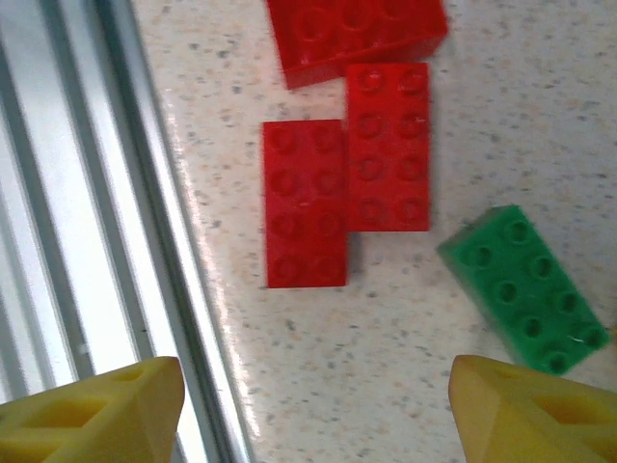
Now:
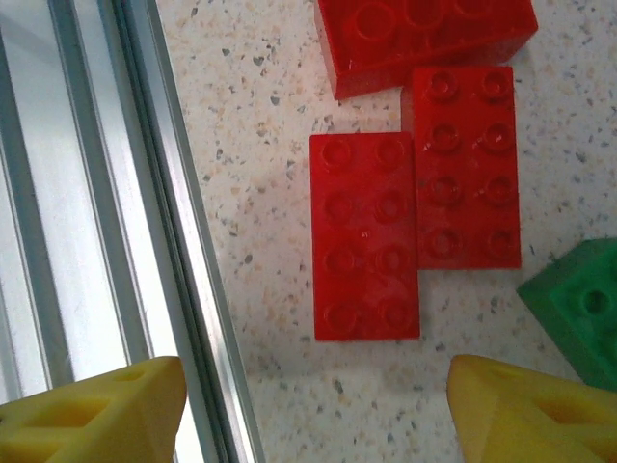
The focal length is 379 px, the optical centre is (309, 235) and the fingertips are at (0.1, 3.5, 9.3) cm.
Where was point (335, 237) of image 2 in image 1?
[281, 207]
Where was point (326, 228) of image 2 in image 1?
[274, 199]
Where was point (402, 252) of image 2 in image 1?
[335, 218]
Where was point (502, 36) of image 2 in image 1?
[420, 37]
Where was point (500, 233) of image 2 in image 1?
[412, 203]
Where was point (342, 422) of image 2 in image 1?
[293, 352]
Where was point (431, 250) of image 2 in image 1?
[358, 216]
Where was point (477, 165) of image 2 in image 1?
[395, 147]
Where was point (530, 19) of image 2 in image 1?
[442, 23]
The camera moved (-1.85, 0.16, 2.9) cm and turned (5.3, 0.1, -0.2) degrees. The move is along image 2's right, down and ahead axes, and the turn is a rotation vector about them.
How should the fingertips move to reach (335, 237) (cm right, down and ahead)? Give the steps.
Match in image 1: (281, 207)
Lens distortion: small
Corrected for the turn = (281, 207) rotated by (-5.3, -0.1, 0.2) degrees = (280, 242)
Shift in x = 280 - 335 = -55 px
Pixels from centre = 280 - 309 = -29 px
Depth = (focal length * move right - pixels from centre * move ahead) / shift = (379 * (-1.85) - (-29) * 2.9) / (-55) = (-701.15 - (-84.1)) / (-55) = -617.05 / (-55) = 11.2 cm
Right of the camera = (x - centre x) * depth / focal length = (335 - 309) * 11.2 / 379 = 0.8 cm
Down from the camera = (y - centre y) * depth / focal length = (237 - 235) * 11.2 / 379 = 0.1 cm
Offset = (right, down, depth) - fingertips = (0.8, 0.1, 11.2) - (0.1, 3.5, 9.3) = (0.7, -3.4, 1.9) cm
Between the fingers? no
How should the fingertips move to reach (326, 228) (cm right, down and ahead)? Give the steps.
Match in image 1: (274, 199)
Lens distortion: small
Corrected for the turn = (274, 199) rotated by (-5.3, -0.1, 0.2) degrees = (274, 234)
Shift in x = 274 - 326 = -52 px
Pixels from centre = 274 - 309 = -35 px
Depth = (focal length * move right - pixels from centre * move ahead) / shift = (379 * (-1.85) - (-35) * 2.9) / (-52) = (-701.15 - (-101.5)) / (-52) = -599.65 / (-52) = 11.5 cm
Right of the camera = (x - centre x) * depth / focal length = (326 - 309) * 11.5 / 379 = 0.5 cm
Down from the camera = (y - centre y) * depth / focal length = (228 - 235) * 11.5 / 379 = -0.2 cm
Offset = (right, down, depth) - fingertips = (0.5, -0.2, 11.5) - (0.1, 3.5, 9.3) = (0.4, -3.7, 2.2) cm
Between the fingers? no
